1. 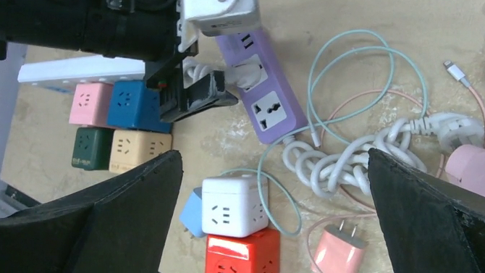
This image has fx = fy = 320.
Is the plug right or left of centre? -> Right.
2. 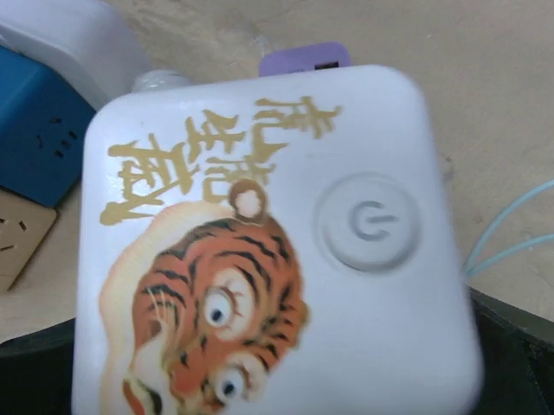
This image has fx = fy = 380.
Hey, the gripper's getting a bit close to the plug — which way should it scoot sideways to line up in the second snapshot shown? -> Left.
